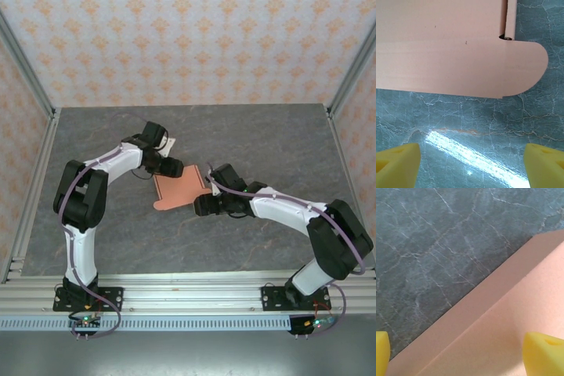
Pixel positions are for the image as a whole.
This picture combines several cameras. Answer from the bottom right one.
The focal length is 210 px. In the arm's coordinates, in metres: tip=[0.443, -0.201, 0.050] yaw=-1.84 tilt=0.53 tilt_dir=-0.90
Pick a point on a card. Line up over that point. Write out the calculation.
Card: at (524, 311)
Spot straight below the gripper: (455, 341)
Offset right in the image ≈ 0.032 m
Offset up in the image ≈ 0.012 m
Image right, in the arm's axes = (cos(yaw), sin(yaw)) = (cos(-1.84), sin(-1.84)) = (-0.266, -0.964)
Image up, in the arm's axes = (-sin(yaw), cos(yaw)) = (0.964, -0.266)
Move = offset right × image right + offset up × image up = 0.032 × (-0.266, -0.964) + 0.012 × (0.964, -0.266) = (0.003, -0.034) m
Target = tip + move = (0.443, -0.201) + (0.003, -0.034) = (0.446, -0.235) m
Length of the move = √(0.003² + (-0.034)²) = 0.034 m
Lined up to begin with (within 0.02 m)? 0.034 ≥ 0.02, so no
